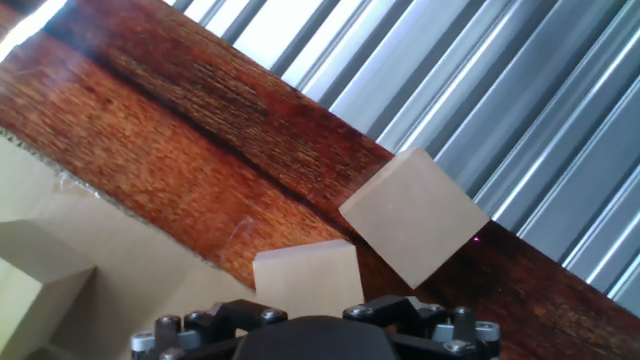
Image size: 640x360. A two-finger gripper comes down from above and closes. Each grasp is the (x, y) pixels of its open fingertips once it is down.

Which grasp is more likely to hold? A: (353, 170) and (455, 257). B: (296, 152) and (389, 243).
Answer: A

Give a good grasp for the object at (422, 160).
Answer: [[358, 257], [452, 169]]

